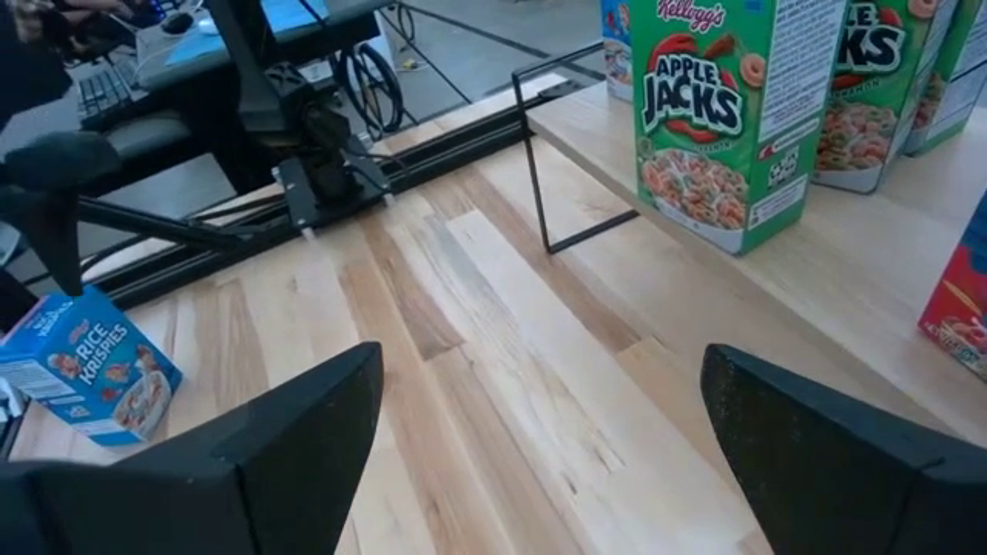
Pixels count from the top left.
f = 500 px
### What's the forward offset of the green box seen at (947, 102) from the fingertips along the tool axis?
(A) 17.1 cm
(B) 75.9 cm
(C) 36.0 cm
A

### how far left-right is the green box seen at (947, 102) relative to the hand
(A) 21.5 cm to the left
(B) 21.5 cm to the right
B

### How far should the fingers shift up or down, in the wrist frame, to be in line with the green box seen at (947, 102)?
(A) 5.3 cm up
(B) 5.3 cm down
A

